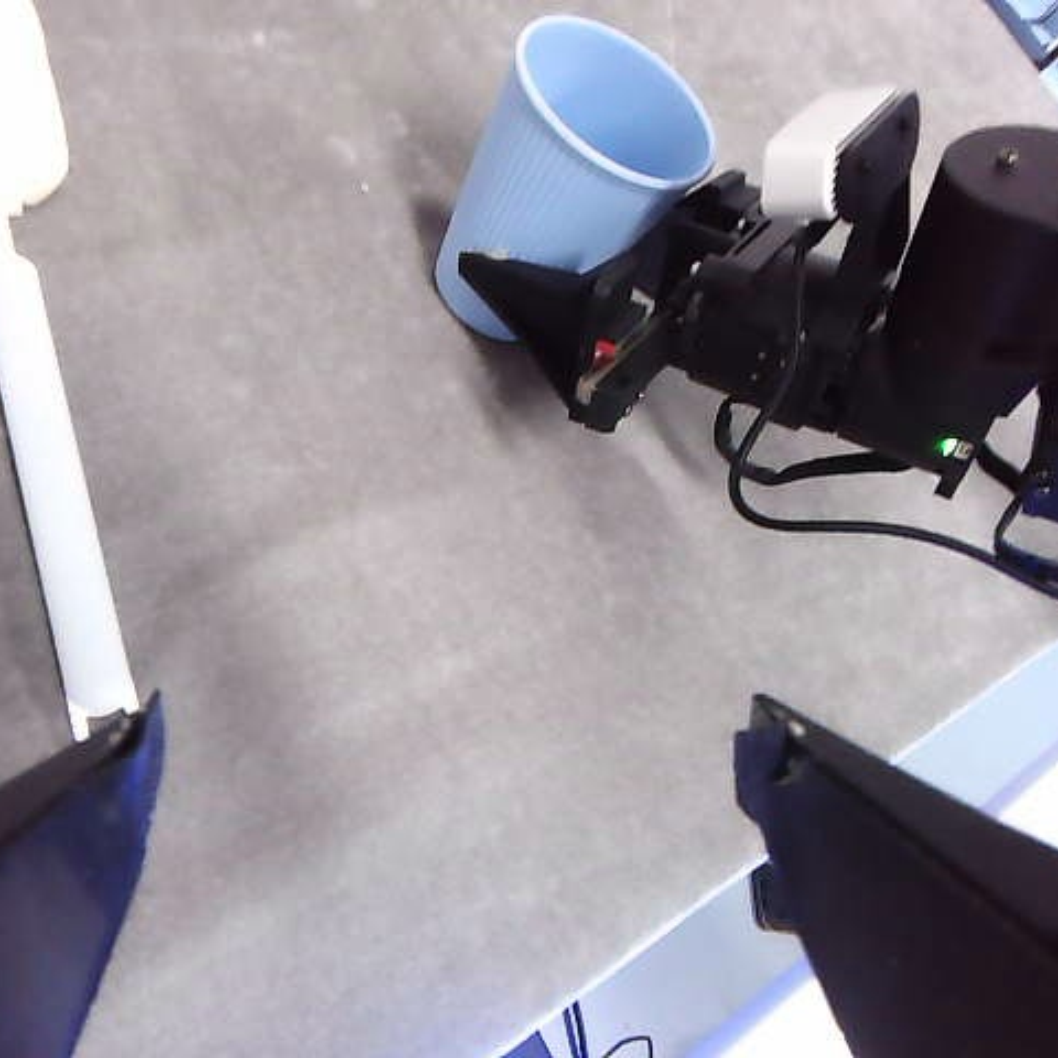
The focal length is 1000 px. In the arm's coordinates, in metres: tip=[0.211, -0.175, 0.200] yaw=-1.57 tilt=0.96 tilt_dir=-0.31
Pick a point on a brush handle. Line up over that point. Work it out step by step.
Brush handle: at (78, 596)
Spot straight below the gripper: (189, 948)
Offset right in the image ≈ -0.048 m
Offset up in the image ≈ 0.092 m
Image right, in the arm's axes = (cos(yaw), sin(yaw)) = (cos(-1.57), sin(-1.57)) = (0.001, -1.000)
Image up, in the arm's axes = (-sin(yaw), cos(yaw)) = (1.000, 0.001)
Move = offset right · image right + offset up · image up = -0.048 · (0.001, -1.000) + 0.092 · (1.000, 0.001) = (0.092, 0.048) m
Goal = tip + move = (0.211, -0.175) + (0.092, 0.048) = (0.303, -0.127) m
Distance to move = √(0.092² + 0.048²) = 0.104 m
Lined up before moving (within 0.02 m)? 0.104 ≥ 0.02, so no
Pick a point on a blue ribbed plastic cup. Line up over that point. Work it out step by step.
Blue ribbed plastic cup: at (554, 164)
Spot straight below the gripper: (189, 948)
Offset right in the image ≈ 0.073 m
Offset up in the image ≈ 0.239 m
Image right, in the arm's axes = (cos(yaw), sin(yaw)) = (cos(-1.57), sin(-1.57)) = (0.001, -1.000)
Image up, in the arm's axes = (-sin(yaw), cos(yaw)) = (1.000, 0.001)
Move = offset right · image right + offset up · image up = 0.073 · (0.001, -1.000) + 0.239 · (1.000, 0.001) = (0.239, -0.073) m
Goal = tip + move = (0.211, -0.175) + (0.239, -0.073) = (0.450, -0.248) m
Distance to move = √(0.239² + (-0.073)²) = 0.250 m
Lined up before moving (within 0.02 m)? 0.250 ≥ 0.02, so no
